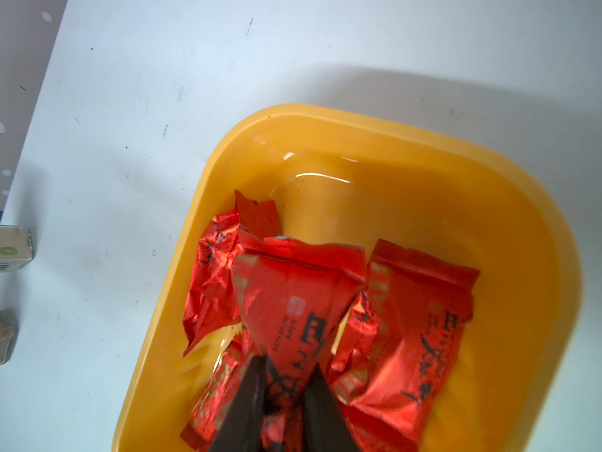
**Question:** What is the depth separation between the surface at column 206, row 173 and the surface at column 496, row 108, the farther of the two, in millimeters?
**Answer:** 26 millimetres.

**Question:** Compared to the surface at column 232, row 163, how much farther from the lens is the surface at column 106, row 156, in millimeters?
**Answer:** 112 millimetres.

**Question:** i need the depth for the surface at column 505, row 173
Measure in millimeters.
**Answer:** 97 millimetres.

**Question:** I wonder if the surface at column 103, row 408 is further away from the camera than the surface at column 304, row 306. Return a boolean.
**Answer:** True

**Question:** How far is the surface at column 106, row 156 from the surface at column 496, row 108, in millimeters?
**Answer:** 331 millimetres.

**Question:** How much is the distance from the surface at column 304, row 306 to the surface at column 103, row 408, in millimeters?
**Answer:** 280 millimetres.

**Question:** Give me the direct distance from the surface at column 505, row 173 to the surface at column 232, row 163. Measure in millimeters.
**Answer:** 119 millimetres.

